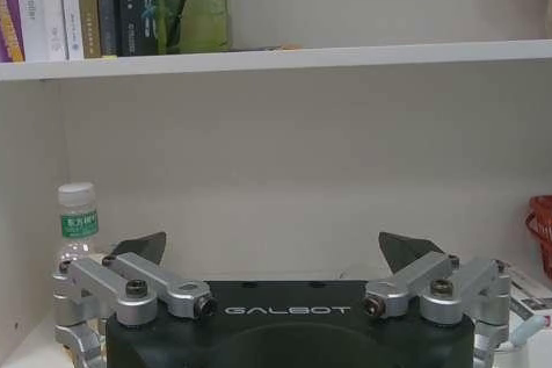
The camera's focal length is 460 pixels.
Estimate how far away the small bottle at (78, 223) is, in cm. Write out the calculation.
True size ≈ 4.0 cm
Opposite edges: (60, 223), (97, 224)
Size in pixels = sqrt((97 - 60)^2 + (224 - 223)^2) = 37 px
Depth = focal length * true size / size in pixels = 460 * 4.0 / 37 = 49.7 cm
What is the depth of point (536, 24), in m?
0.68
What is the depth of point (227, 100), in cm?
70.9
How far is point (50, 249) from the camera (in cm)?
66.4
